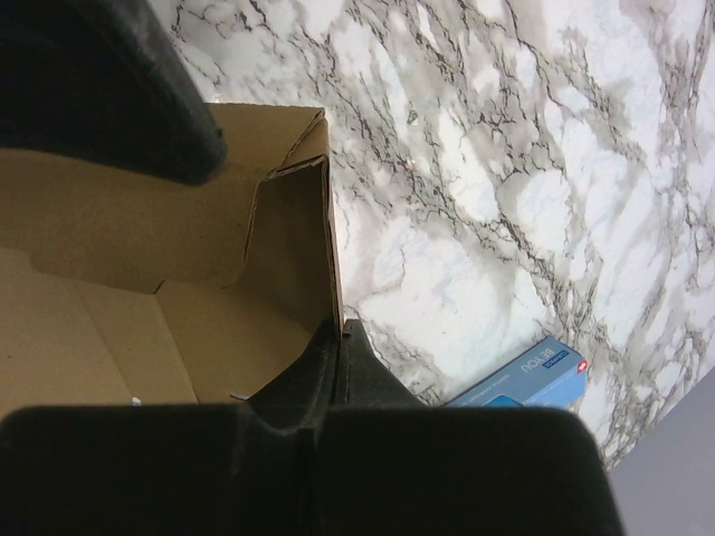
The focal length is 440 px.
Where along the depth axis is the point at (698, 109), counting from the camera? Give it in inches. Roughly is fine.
12 inches
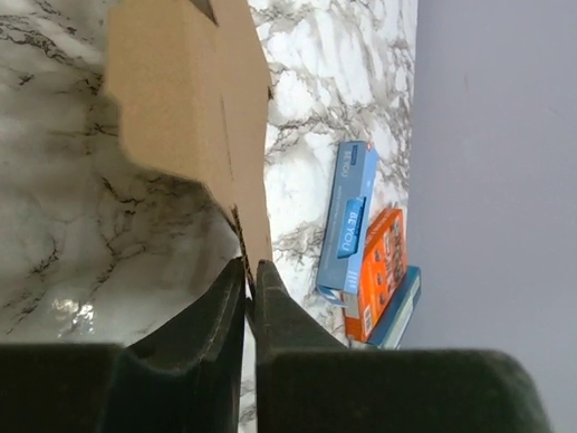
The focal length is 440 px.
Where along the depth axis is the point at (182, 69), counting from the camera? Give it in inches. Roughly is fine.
6 inches
